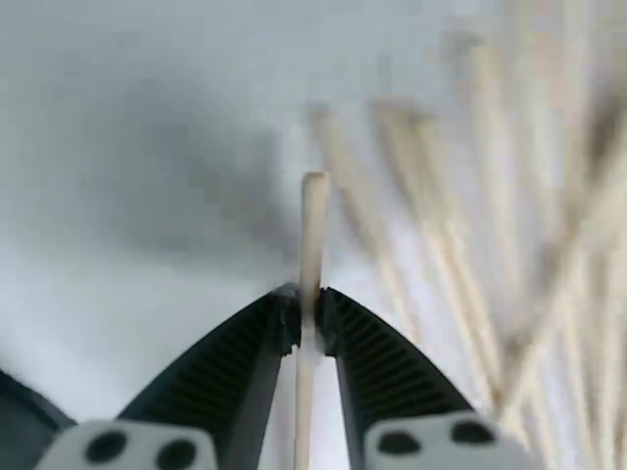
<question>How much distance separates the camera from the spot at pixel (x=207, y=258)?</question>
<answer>133 millimeters</answer>
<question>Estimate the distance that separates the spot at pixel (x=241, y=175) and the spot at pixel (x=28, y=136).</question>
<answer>55 millimeters</answer>
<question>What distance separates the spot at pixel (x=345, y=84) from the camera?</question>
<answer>111 millimeters</answer>
